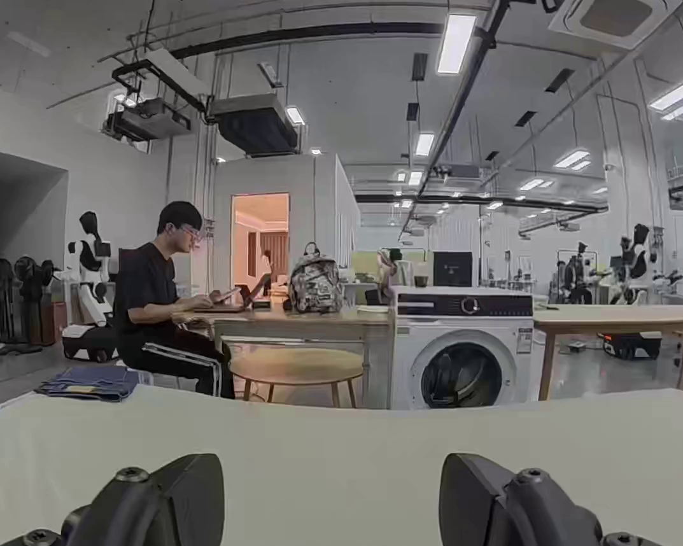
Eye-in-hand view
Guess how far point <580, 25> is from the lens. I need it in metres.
2.42 metres
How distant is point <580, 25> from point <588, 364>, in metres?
3.56 metres
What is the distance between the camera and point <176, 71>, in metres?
3.70 metres
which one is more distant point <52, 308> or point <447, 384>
point <52, 308>
